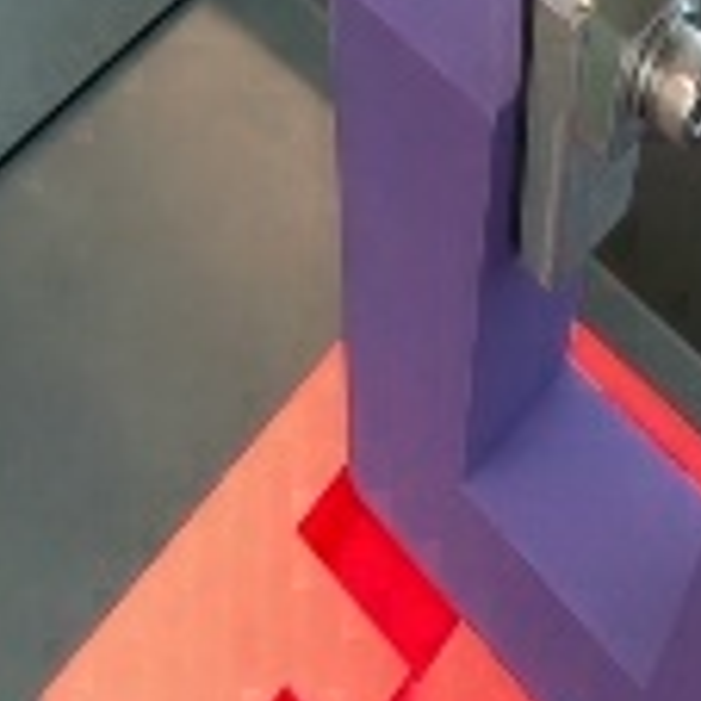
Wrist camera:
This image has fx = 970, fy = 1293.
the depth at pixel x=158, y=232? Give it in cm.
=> 50
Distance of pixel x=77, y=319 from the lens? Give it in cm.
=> 49
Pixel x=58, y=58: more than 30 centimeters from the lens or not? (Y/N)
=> Y
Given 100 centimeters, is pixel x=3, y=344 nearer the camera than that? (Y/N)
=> Y
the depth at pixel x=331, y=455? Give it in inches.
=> 15
